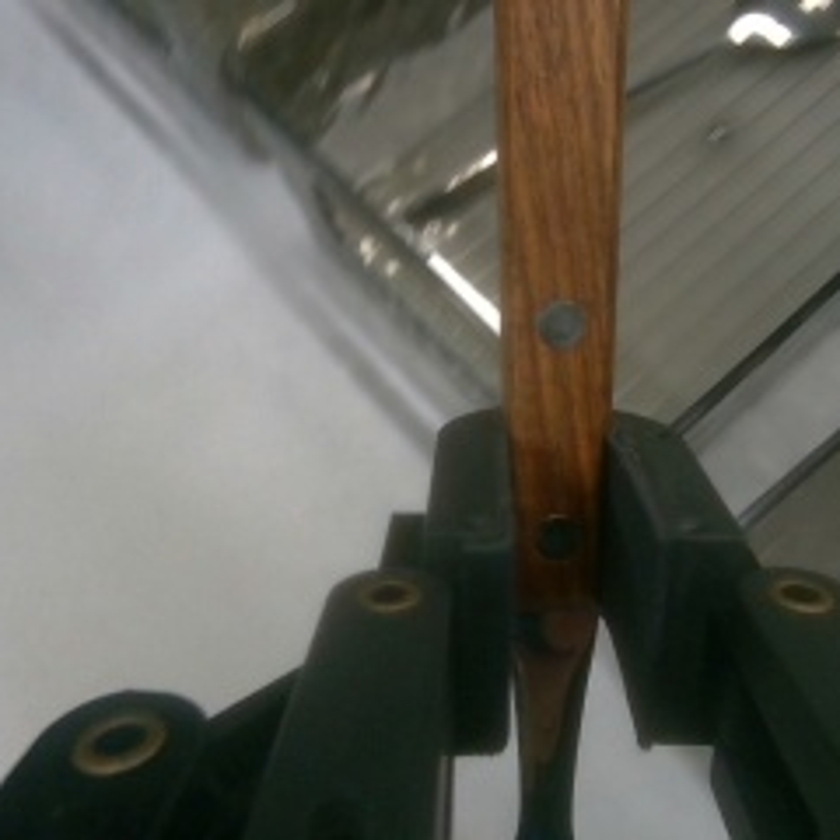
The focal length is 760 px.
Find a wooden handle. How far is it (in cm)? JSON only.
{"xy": [561, 36], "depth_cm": 7.4}
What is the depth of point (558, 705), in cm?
9.5
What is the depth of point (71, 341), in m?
0.261
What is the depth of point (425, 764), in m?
0.048
